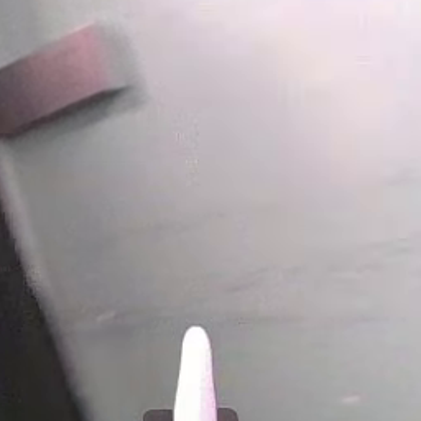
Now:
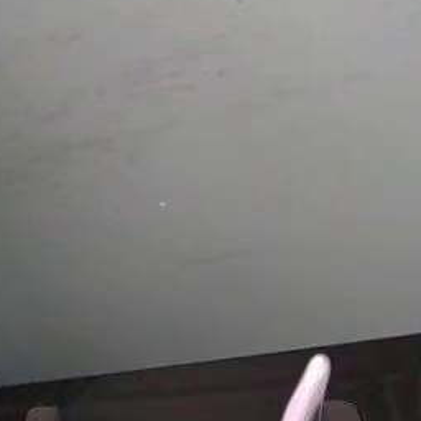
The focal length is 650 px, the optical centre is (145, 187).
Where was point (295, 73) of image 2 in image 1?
out of view
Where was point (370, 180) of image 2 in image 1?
out of view
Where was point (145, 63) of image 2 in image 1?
[349, 249]
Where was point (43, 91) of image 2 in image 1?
[234, 260]
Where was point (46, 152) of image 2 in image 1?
[229, 321]
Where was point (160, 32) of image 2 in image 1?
[369, 219]
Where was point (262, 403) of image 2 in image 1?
out of view
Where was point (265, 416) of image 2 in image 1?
out of view
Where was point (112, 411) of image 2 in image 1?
out of view
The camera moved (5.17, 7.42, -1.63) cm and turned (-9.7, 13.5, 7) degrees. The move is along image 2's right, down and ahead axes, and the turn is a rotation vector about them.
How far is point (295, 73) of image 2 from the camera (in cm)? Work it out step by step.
Same point in image 1: out of view, so can't triangulate
Estimated depth ~ 73.1 cm
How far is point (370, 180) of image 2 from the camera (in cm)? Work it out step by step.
Same point in image 1: out of view, so can't triangulate
Estimated depth ~ 75.3 cm
